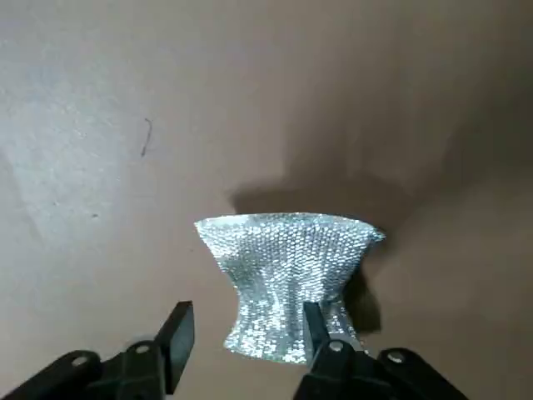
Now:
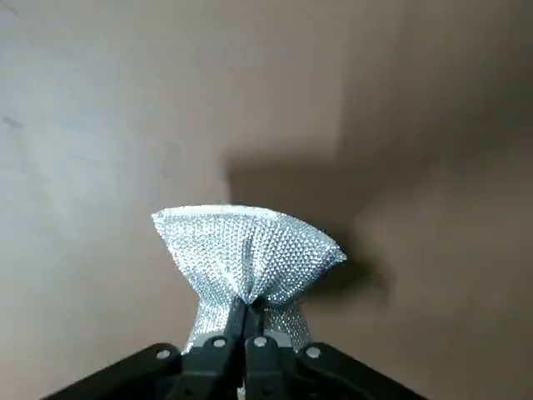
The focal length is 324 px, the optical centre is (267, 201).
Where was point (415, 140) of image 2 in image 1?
[403, 106]
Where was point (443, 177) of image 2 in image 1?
[435, 150]
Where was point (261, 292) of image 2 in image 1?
moved
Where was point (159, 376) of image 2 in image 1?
on the gripper
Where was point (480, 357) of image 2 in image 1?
[480, 358]
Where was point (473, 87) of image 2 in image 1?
[469, 41]
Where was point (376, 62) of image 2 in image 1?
[354, 11]
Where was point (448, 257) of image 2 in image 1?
[442, 245]
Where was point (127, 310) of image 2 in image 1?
[92, 301]
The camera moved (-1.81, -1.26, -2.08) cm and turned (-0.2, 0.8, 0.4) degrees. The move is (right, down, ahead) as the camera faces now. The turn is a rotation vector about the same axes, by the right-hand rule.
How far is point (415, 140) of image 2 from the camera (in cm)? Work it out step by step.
In image 1: (403, 106)
Lens distortion: small
With the camera's turn undone = (403, 106) rotated by (0.2, -0.8, -0.4) degrees = (397, 104)
Disparity in y = 104 - 140 = -36 px
Pixels from centre = 104 - 201 = -97 px
Depth = (focal length * move down - pixels from centre * move ahead) / disparity = (324 * (-1.26) - (-97) * (-2.08)) / (-36) = (-408.24 - 201.76) / (-36) = -610 / (-36) = 16.9 cm
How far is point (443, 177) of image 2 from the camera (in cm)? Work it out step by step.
In image 1: (435, 150)
Lens distortion: small
With the camera's turn undone = (435, 150) rotated by (0.2, -0.8, -0.4) degrees = (429, 148)
Disparity in y = 148 - 177 = -29 px
Pixels from centre = 148 - 201 = -53 px
Depth = (focal length * move down - pixels from centre * move ahead) / disparity = (324 * (-1.26) - (-53) * (-2.08)) / (-29) = (-408.24 - 110.24) / (-29) = -518.48 / (-29) = 17.9 cm
